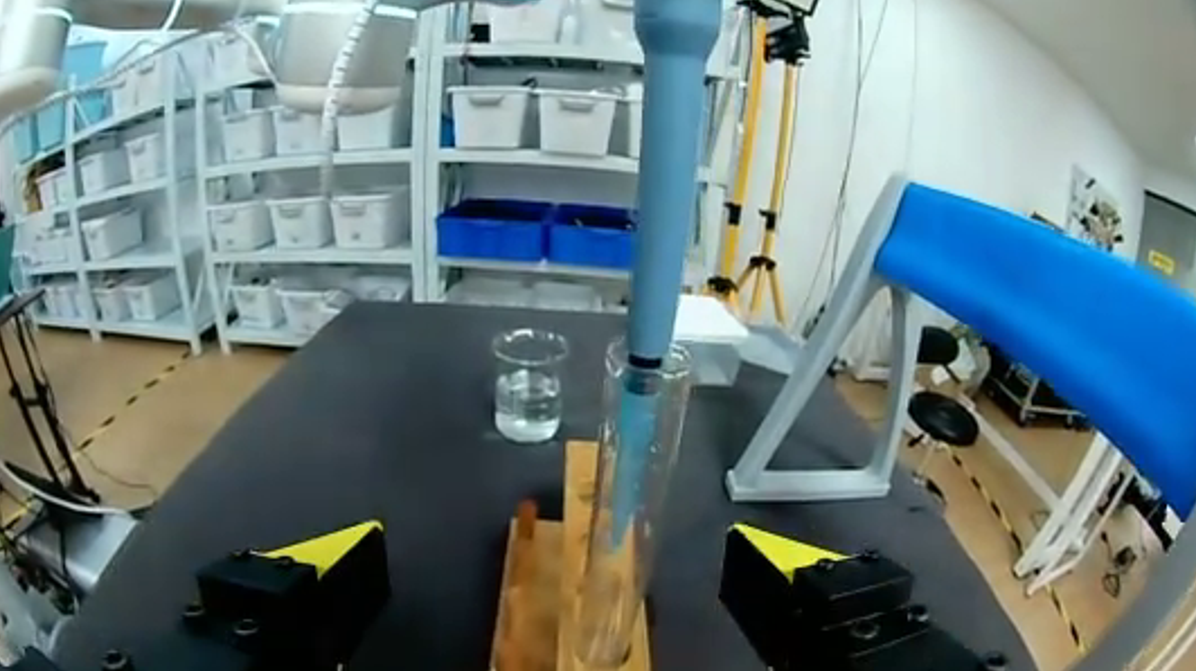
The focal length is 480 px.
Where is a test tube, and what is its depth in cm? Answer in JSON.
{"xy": [643, 435], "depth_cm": 10.8}
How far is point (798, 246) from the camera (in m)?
2.227
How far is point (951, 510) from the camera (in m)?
1.351
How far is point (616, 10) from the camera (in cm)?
137.9
